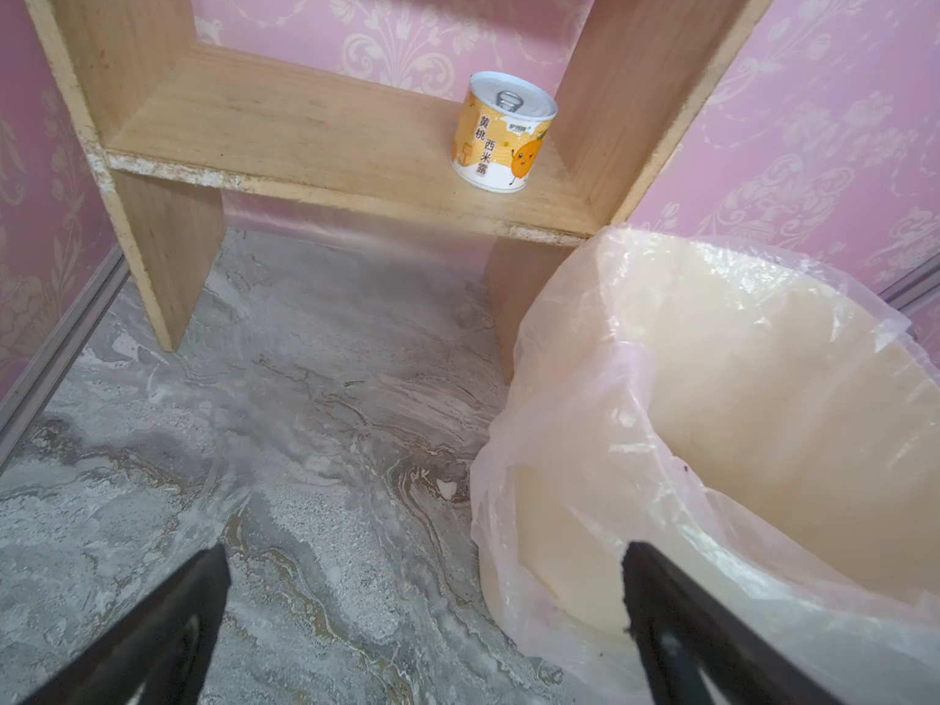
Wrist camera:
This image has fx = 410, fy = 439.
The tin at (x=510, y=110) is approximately 69 mm in width.
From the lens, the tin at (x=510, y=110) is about 314 mm away.
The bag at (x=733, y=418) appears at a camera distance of 345 mm.
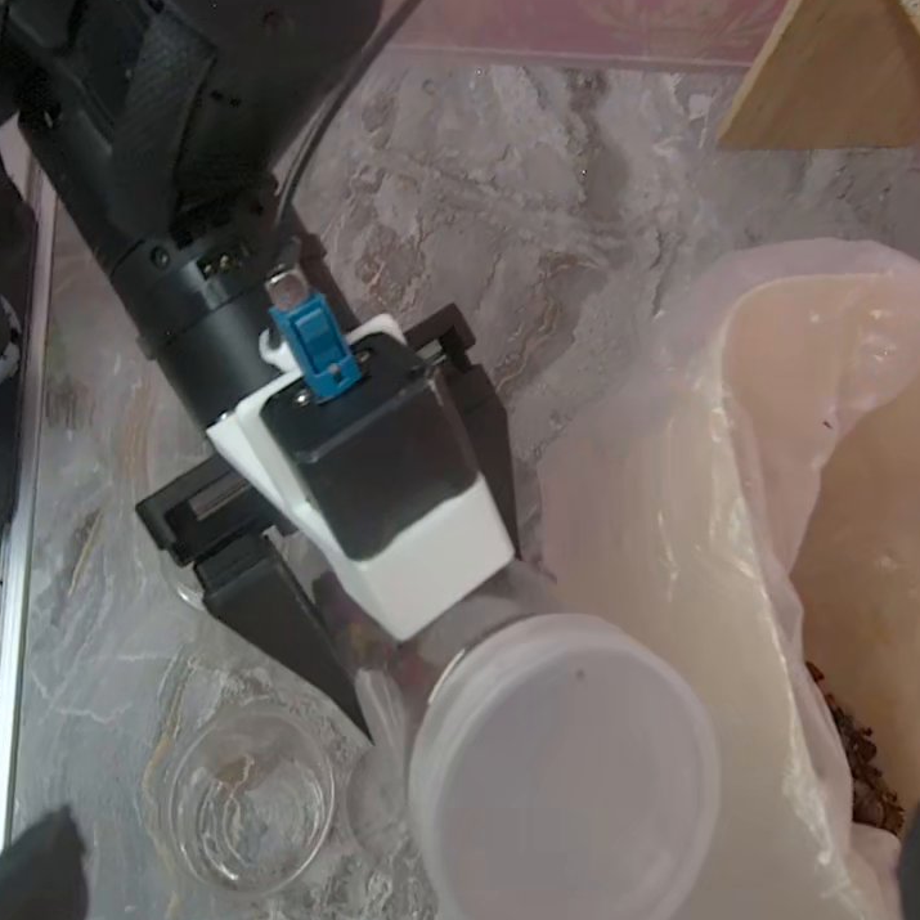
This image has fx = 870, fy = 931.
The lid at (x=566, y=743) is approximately 53 mm in width.
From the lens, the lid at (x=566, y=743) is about 145 mm away.
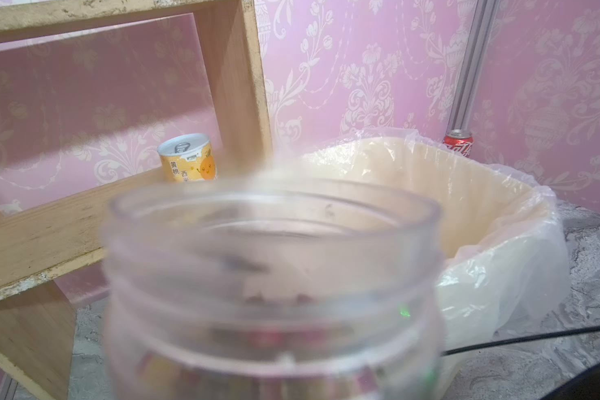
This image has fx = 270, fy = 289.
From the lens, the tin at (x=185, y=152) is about 360 mm away.
